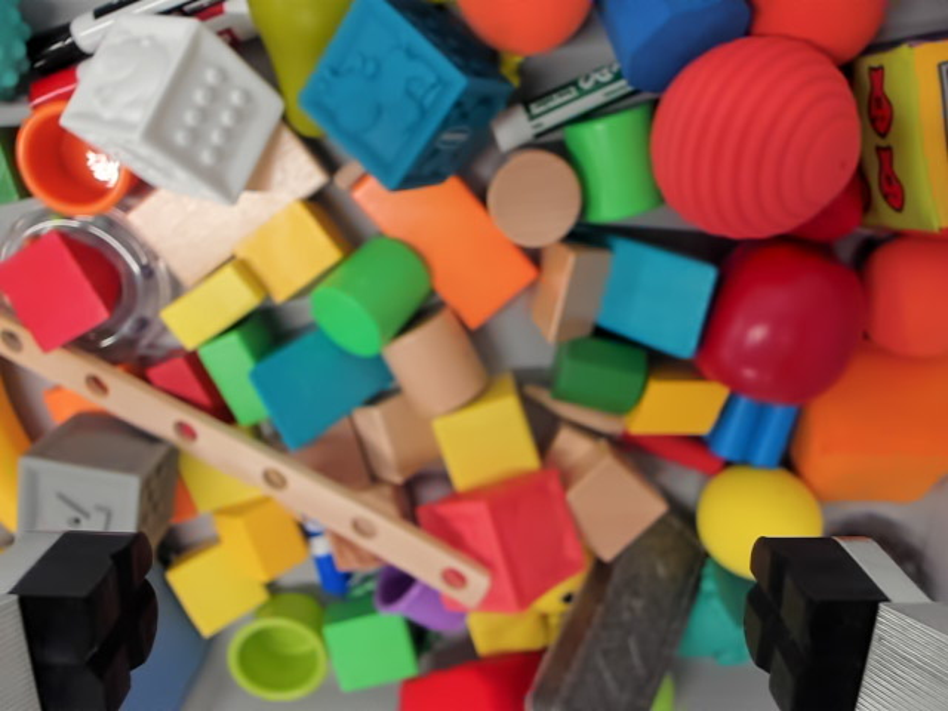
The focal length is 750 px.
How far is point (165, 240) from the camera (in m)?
0.363
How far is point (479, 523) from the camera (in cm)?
35.4
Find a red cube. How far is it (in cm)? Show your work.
Location: (514, 526)
Opposite edges: (485, 487), (524, 607)
Span in pixels = √((524 - 485)² + (607 - 487)²) = 126 px
Actual span ≈ 5.8 cm
Depth = focal length × actual span / span in pixels = 750 × 5.8 / 126 = 34.5 cm
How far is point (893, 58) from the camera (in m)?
0.318
